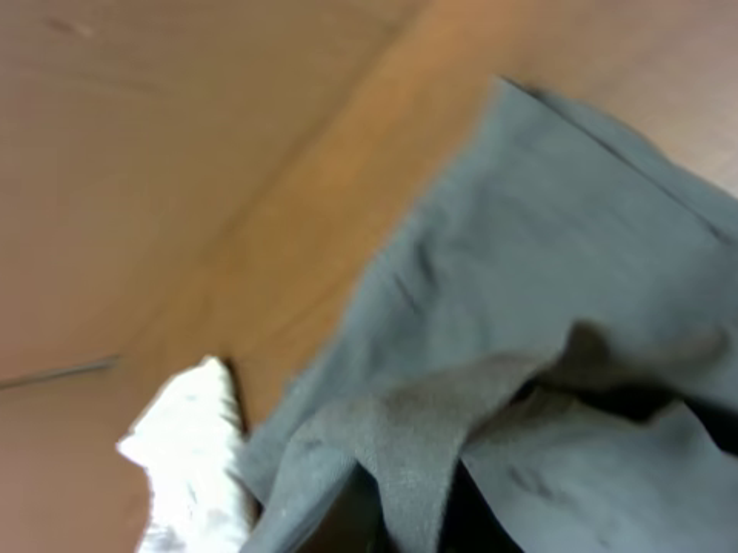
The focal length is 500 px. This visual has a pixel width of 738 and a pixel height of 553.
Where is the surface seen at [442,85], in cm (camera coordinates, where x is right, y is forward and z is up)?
(6.0, 40.0, 15.5)

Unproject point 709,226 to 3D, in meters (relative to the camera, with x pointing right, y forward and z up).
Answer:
(0.182, 0.251, 0.027)

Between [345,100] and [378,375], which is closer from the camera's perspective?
[378,375]

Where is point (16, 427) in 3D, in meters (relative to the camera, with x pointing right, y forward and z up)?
(-0.618, 0.926, -0.267)

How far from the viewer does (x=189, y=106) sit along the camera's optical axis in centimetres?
44.1

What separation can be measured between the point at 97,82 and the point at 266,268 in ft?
0.844

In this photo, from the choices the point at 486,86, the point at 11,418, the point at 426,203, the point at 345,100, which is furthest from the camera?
the point at 11,418

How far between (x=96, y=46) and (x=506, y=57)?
0.958ft

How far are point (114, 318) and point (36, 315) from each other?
0.108m

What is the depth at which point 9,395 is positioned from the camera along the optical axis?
3.083ft

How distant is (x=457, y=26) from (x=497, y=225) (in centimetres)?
16.6

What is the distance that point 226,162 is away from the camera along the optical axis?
1.729 ft

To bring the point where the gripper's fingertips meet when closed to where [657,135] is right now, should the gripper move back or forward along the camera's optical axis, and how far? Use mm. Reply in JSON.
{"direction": "forward", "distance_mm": 182}

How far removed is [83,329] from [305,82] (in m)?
0.559

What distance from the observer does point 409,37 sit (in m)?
0.428

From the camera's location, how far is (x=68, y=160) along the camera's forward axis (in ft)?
1.494

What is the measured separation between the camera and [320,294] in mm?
513

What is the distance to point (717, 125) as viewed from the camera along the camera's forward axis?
9.97 inches

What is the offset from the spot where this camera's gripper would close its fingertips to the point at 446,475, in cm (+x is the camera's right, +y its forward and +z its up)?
(0.4, -2.4, 0.6)

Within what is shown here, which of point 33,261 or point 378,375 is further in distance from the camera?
point 33,261

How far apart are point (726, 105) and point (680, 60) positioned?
0.038 metres

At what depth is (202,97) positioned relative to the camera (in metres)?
0.436

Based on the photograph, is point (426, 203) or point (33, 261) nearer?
point (426, 203)

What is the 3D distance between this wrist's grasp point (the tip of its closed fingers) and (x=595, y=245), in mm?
253

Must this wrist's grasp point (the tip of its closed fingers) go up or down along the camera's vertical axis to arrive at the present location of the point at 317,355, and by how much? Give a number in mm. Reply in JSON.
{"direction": "down", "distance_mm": 46}

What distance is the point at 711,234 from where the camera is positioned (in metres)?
0.250

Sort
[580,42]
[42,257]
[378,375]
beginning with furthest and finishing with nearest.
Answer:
1. [42,257]
2. [378,375]
3. [580,42]
